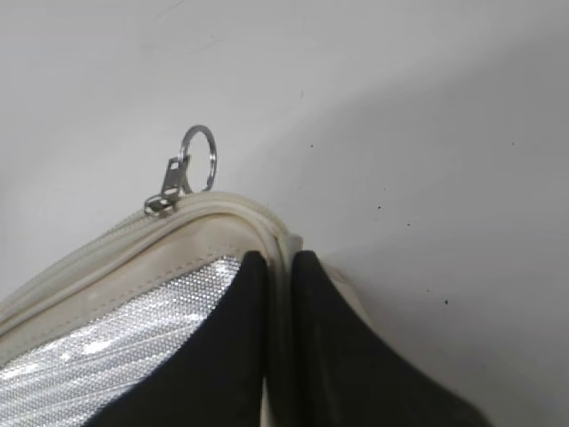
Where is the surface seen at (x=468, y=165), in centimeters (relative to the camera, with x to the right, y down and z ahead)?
(8.7, -1.5, 20.9)

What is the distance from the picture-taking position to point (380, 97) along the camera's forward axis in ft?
0.770

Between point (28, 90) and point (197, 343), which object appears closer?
point (197, 343)

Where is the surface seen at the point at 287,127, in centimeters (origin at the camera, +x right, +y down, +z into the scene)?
(0.1, -4.0, 25.2)

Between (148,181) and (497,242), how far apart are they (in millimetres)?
202

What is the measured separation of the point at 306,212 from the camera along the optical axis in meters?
0.234

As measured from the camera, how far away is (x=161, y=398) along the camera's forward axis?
0.061m

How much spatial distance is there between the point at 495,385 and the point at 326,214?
10.6 centimetres

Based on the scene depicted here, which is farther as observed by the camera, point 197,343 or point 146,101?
point 146,101

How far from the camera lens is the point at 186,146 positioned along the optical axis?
276mm

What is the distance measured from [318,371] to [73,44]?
35.6 centimetres

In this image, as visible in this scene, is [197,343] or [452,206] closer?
[197,343]

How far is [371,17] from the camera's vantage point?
250mm

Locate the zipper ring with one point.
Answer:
(198, 157)

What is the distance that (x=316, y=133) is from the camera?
24.4 centimetres

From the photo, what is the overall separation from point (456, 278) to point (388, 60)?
0.121 m

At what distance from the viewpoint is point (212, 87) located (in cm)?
28.1

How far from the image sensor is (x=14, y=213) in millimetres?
317
